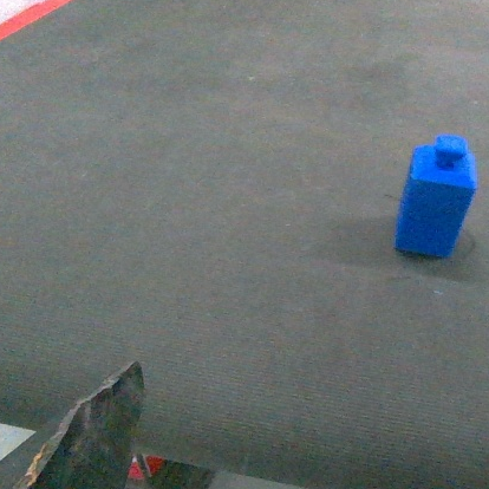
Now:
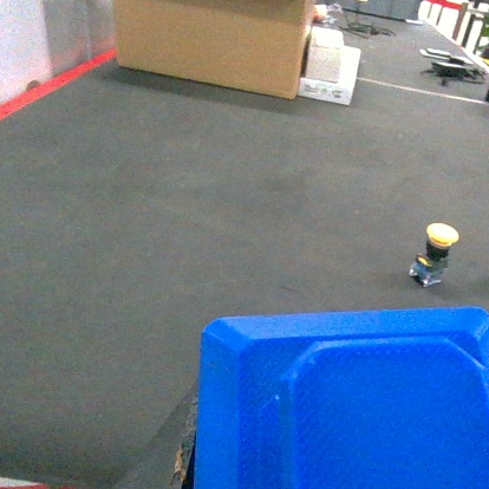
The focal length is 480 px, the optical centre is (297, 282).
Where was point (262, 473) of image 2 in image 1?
moved
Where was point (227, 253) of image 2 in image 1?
[311, 154]
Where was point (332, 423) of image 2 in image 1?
moved
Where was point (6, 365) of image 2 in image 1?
[37, 295]
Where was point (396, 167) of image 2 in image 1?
out of view
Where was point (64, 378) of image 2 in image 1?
[107, 312]
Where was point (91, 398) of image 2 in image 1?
[142, 339]
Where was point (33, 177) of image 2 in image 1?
[76, 75]
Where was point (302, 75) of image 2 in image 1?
out of view
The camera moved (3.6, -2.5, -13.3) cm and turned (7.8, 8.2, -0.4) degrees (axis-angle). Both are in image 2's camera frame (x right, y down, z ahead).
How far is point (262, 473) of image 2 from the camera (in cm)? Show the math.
In image 1: it moved, so can't triangulate
Depth ≈ 6.3 cm
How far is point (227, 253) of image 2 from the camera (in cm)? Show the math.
In image 1: (311, 154)
Lens distortion: small
Without the rotation = (311, 154) rotated by (-7.8, -8.2, 0.4) degrees = (243, 221)
Disparity in y = 221 − 253 = -32 px
Pixels from centre = 221 − 282 = -61 px
Depth = (focal length × move down − pixels from centre × move ahead) ÷ disparity = (480 × (-2.5) − (-61) × (-13.3)) ÷ (-32) = (-1200 − 811.3) ÷ (-32) = -2011.3 ÷ (-32) = 62.9 cm
